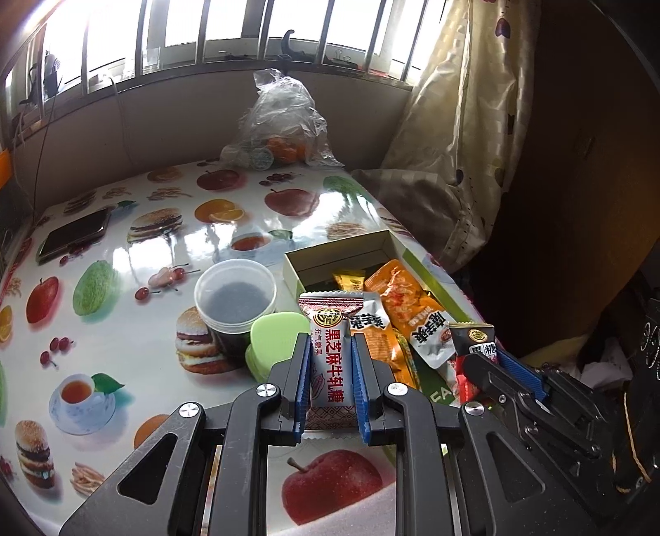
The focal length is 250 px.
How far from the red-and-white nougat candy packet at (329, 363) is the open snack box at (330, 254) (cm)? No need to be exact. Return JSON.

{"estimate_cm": 20}

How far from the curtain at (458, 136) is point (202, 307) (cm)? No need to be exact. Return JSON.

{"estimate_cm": 63}

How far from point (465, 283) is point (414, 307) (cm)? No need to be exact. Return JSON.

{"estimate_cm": 60}

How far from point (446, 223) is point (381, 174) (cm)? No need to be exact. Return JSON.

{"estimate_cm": 22}

